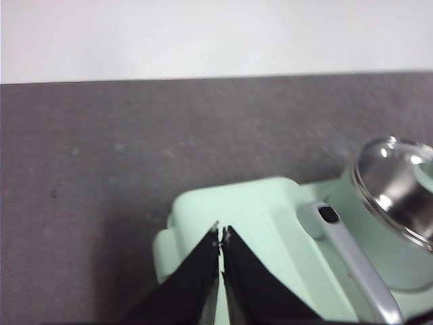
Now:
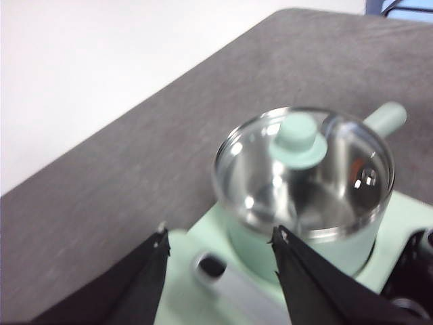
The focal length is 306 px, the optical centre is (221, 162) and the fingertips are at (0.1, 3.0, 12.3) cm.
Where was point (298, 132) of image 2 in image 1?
out of view
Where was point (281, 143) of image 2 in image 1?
[430, 171]
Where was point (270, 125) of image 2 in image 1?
[415, 156]
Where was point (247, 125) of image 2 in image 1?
[403, 144]
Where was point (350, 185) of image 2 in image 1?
out of view
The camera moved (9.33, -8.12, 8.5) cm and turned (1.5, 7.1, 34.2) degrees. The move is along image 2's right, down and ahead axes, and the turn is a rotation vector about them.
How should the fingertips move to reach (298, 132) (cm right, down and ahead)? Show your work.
Match in image 1: out of view, so can't triangulate
Depth ≈ 25.1 cm
Right of the camera = (x - centre x) · depth / focal length = (298 - 221) · 25.1 / 306 = 6.3 cm
Down from the camera = (y - centre y) · depth / focal length = (132 - 162) · 25.1 / 306 = -2.5 cm
From the fingertips = (right, down, depth) - fingertips = (6.3, -2.5, 25.1) - (0.1, 3.0, 12.3) = (6.2, -5.5, 12.8) cm
If I closed now, would that point be between the fingertips? no
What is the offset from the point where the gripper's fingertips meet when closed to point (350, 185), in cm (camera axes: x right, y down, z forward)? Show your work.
Match in image 1: out of view, so can't triangulate
Depth ≈ 30.0 cm
Right of the camera ≈ 12.5 cm
Down from the camera ≈ 2.2 cm
From the fingertips = (right, down, depth) - fingertips = (12.5, 2.2, 30.0) - (0.1, 3.0, 12.3) = (12.4, -0.8, 17.7) cm
If I closed now, would that point be between the fingertips? no
